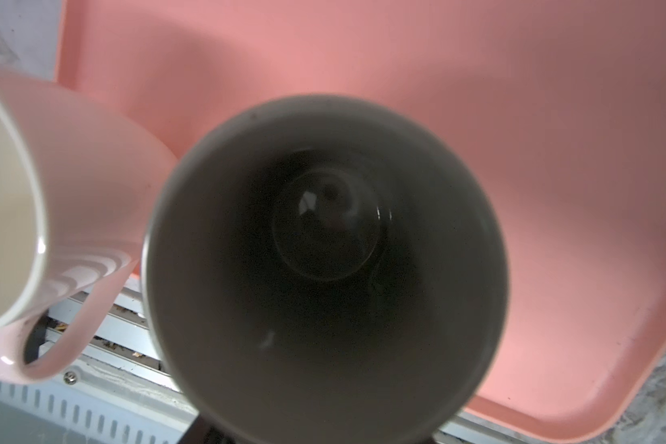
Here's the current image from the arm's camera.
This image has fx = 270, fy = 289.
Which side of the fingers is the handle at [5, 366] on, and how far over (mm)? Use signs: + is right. -115
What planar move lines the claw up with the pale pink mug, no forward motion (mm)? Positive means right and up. (-72, 69)
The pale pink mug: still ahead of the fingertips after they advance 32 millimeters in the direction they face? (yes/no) no
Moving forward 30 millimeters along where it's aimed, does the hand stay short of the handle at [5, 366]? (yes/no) no
